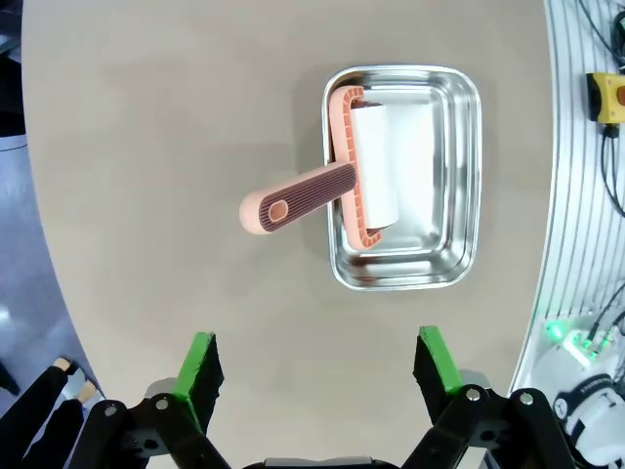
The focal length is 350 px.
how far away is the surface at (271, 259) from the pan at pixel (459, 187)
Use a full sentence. Measured in 3D, the distance from the pan at pixel (459, 187) to the surface at (271, 259) is 0.195 m.
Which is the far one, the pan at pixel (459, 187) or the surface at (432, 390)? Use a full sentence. Of the pan at pixel (459, 187) and the surface at (432, 390), the camera is farther from the pan at pixel (459, 187).
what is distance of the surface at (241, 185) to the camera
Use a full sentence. Looking through the camera, the surface at (241, 185) is about 0.331 m away.
